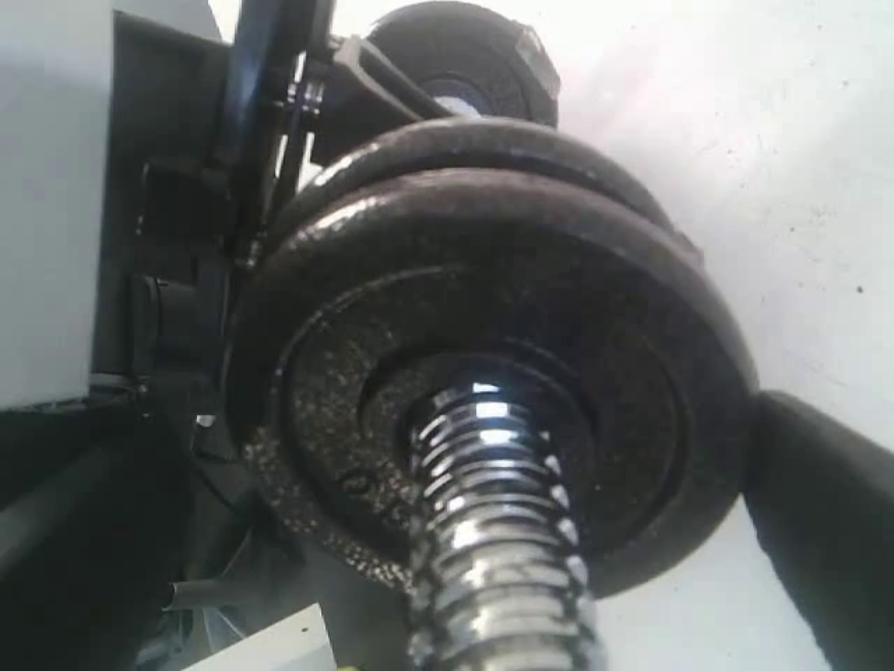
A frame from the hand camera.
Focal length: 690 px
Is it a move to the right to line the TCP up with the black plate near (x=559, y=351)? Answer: Yes.
